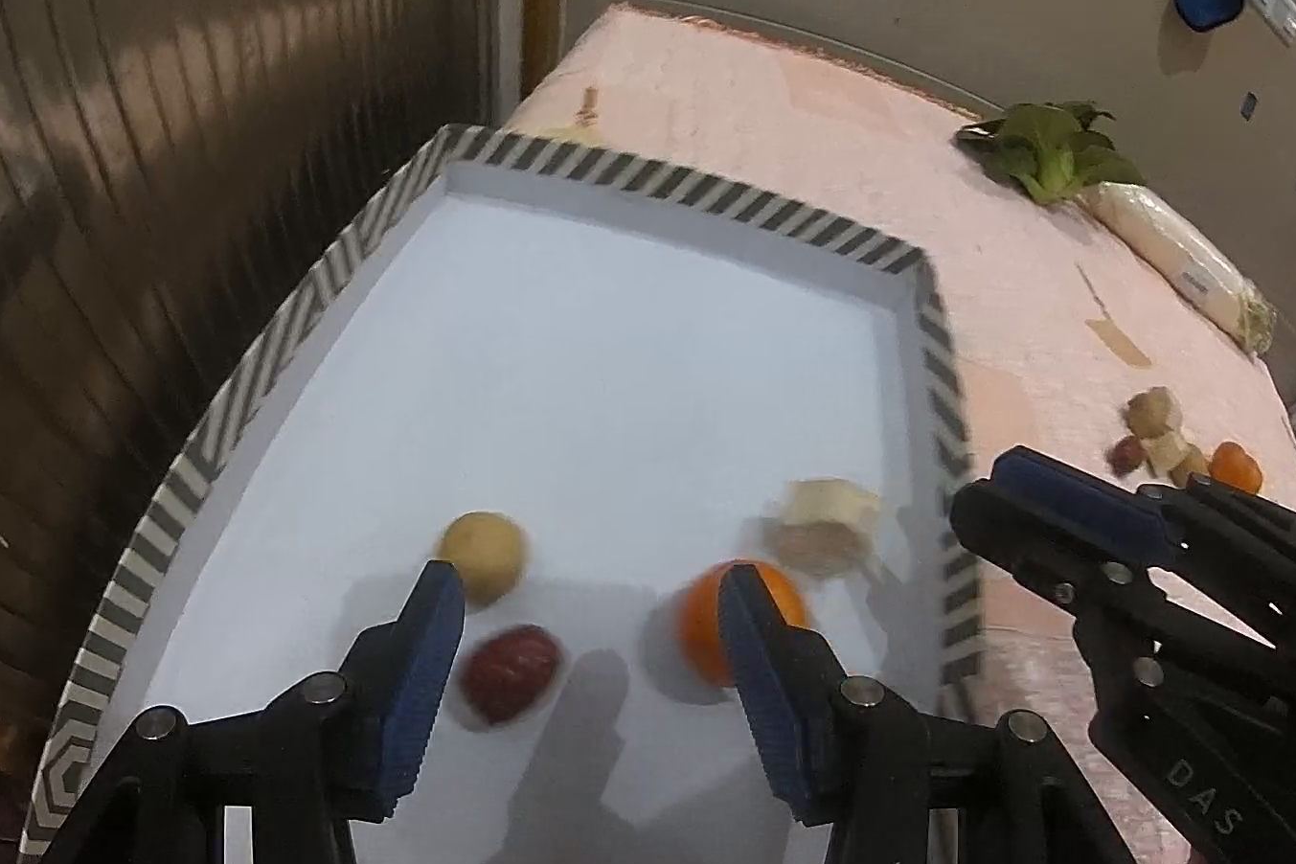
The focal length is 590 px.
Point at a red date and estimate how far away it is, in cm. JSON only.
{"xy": [512, 670], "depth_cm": 13.4}
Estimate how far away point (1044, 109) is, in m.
0.288
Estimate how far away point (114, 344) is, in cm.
21.7
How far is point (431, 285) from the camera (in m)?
0.226
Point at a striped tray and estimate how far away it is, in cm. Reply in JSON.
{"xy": [693, 192], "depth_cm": 23.5}
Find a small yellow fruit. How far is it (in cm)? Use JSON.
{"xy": [487, 546], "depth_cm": 14.8}
